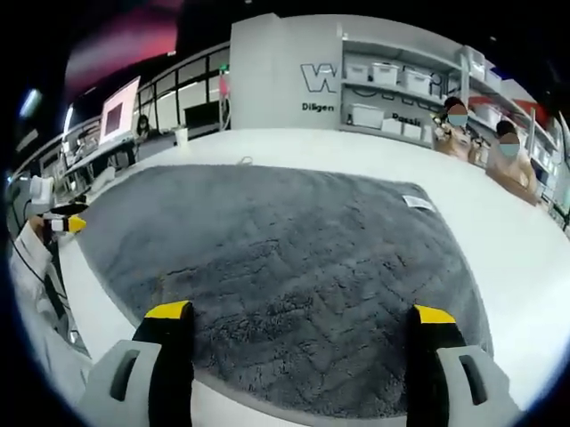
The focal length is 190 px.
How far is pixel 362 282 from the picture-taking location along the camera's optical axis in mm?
130

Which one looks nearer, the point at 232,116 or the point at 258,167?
the point at 258,167

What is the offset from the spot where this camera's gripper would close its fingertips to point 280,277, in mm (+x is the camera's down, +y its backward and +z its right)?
(-13, -8, -22)

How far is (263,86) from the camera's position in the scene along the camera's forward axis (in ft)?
7.433

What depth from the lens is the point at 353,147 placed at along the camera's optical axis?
0.556 meters

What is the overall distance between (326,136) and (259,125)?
231.6 centimetres

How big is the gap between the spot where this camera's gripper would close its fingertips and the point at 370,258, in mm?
63

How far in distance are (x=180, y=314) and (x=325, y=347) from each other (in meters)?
0.084

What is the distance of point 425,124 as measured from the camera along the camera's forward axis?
6.339 ft

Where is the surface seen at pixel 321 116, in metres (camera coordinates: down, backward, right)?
(-1.500, -2.386, 0.374)

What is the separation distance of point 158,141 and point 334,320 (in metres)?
2.738

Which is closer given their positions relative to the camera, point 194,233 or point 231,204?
point 194,233

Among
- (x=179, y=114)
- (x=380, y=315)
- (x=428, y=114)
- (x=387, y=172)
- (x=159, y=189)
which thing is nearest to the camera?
(x=380, y=315)

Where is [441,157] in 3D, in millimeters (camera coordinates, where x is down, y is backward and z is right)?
(-297, -644, 679)

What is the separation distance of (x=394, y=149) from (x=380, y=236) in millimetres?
587

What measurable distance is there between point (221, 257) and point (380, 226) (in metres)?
0.162

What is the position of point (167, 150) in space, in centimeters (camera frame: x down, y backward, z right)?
(-33.7, -70.1, -60.3)

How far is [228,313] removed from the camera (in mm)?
108

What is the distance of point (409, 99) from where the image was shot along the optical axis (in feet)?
6.022

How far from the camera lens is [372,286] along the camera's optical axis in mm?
126

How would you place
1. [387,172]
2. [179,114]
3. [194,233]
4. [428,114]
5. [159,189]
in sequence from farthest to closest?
[179,114] > [428,114] > [387,172] > [159,189] > [194,233]

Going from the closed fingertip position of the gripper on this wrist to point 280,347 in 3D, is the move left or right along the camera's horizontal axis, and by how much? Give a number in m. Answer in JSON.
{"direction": "left", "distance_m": 0.019}

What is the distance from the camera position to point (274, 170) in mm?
334

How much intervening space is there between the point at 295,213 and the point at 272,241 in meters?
0.053

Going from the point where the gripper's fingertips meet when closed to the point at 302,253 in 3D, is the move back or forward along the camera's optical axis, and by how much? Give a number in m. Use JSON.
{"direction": "forward", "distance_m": 0.030}

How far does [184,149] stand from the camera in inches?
25.93

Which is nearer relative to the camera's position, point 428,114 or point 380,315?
point 380,315
